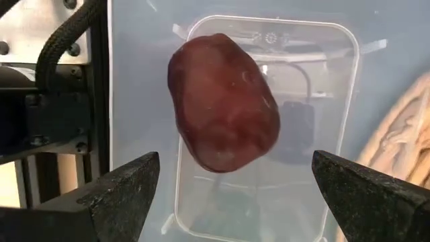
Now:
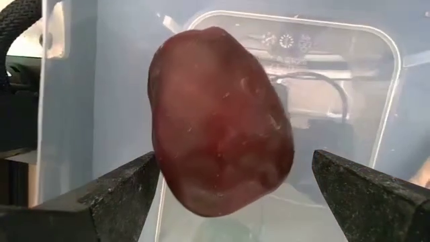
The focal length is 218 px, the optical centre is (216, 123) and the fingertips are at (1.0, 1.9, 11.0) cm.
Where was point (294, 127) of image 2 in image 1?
[279, 105]
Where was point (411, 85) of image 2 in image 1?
[367, 67]
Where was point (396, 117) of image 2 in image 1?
[358, 92]
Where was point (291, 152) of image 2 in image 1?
[278, 123]
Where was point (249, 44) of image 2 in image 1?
[241, 40]
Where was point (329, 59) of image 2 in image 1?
[304, 49]
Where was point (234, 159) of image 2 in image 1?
[239, 129]
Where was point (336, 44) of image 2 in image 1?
[309, 36]
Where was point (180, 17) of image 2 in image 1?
[184, 23]
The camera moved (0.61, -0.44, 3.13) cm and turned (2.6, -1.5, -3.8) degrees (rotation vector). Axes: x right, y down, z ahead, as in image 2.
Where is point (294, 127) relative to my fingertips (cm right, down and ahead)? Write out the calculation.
Match in image 1: (279, 105)
Lens distortion: small
Without the rotation = (279, 105) rotated by (-2.6, 1.5, 3.8) degrees = (286, 119)
Shift in x = 286 - 294 = -8 px, too small to triangulate
Depth ≈ 12.0 cm
Right of the camera = (x - centre x) * depth / focal length = (294 - 216) * 12.0 / 218 = 4.3 cm
Down from the camera = (y - centre y) * depth / focal length = (127 - 123) * 12.0 / 218 = 0.2 cm
Offset = (right, down, depth) - fingertips = (4.3, 0.2, 12.0) - (1.0, 1.9, 11.0) = (3.3, -1.7, 1.0) cm
If I closed now, would that point be between the fingertips? no
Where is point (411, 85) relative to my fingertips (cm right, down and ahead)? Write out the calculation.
Match in image 1: (367, 67)
Lens distortion: small
Without the rotation = (367, 67) rotated by (-2.6, 1.5, 3.8) degrees = (377, 87)
Shift in x = 377 - 411 = -34 px
Pixels from centre = 377 - 216 = 161 px
Depth = (focal length * move right - pixels from centre * move ahead) / shift = (218 * 0.61 - 161 * 3.13) / (-34) = (132.98 - 503.93) / (-34) = -370.95 / (-34) = 10.9 cm
Right of the camera ≈ 9.9 cm
Down from the camera ≈ -1.9 cm
Offset = (right, down, depth) - fingertips = (9.9, -1.9, 10.9) - (1.0, 1.9, 11.0) = (8.9, -3.8, -0.1) cm
If I closed now, would that point be between the fingertips? no
